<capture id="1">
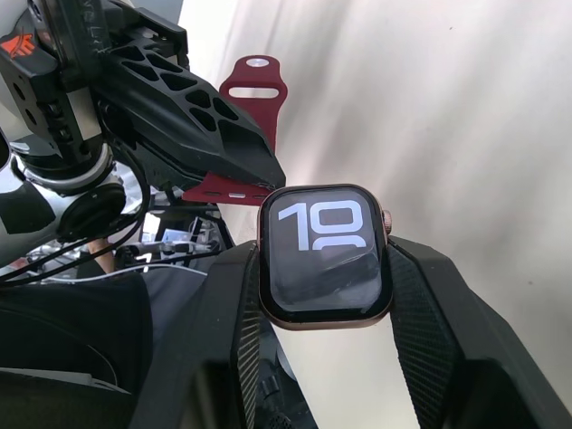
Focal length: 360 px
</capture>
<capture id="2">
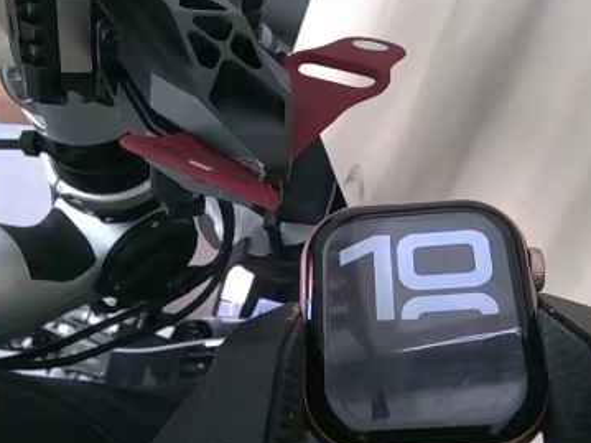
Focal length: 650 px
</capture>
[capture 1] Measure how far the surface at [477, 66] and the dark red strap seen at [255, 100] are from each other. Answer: 8.0 centimetres.
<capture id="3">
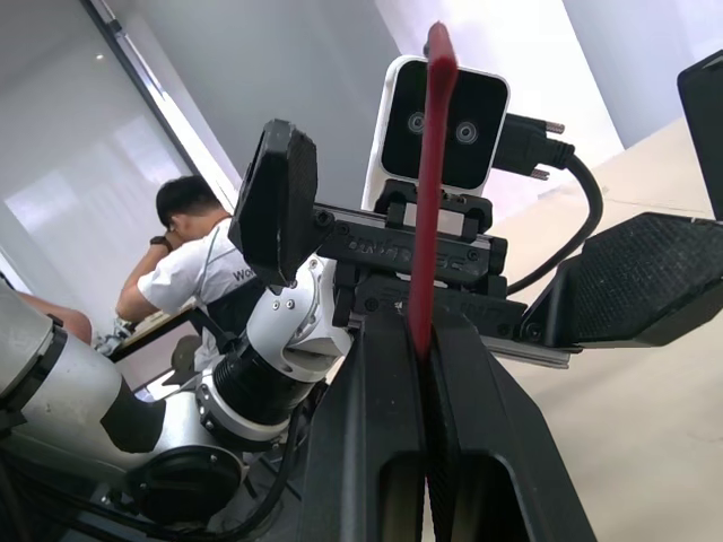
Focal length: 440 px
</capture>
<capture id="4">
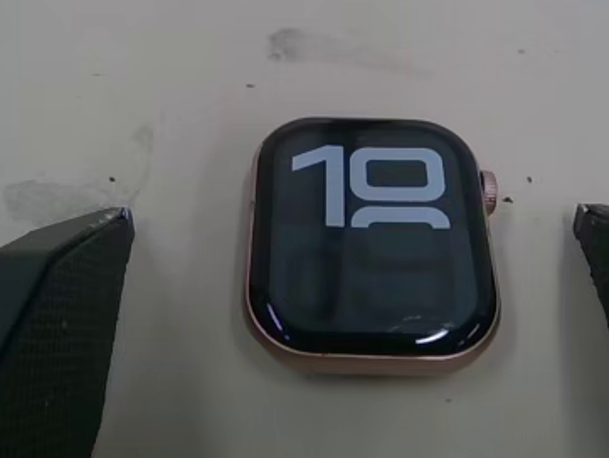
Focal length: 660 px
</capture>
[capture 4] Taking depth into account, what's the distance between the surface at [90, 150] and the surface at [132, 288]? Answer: 2.8 centimetres.
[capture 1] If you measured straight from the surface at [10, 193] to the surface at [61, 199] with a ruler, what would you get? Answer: 3.5 centimetres.
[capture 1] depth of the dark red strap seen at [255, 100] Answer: 13.9 centimetres.
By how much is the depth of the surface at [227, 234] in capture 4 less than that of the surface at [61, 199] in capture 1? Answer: 19.6 centimetres.
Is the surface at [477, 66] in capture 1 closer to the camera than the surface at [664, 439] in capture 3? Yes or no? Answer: Yes.
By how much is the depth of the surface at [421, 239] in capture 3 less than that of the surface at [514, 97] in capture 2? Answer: 17.1 centimetres.
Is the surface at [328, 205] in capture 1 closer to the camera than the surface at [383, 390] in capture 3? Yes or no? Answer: No.
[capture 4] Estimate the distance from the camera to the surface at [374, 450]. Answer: 9.2 centimetres.
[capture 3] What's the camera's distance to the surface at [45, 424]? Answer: 22.1 centimetres.
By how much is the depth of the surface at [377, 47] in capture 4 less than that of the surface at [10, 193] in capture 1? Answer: 15.5 centimetres.
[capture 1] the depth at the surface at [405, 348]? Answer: 8.3 centimetres.
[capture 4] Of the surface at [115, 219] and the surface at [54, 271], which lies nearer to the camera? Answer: The surface at [54, 271].
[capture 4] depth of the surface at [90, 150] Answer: 11.3 centimetres.
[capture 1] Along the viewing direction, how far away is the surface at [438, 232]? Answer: 12.7 centimetres.
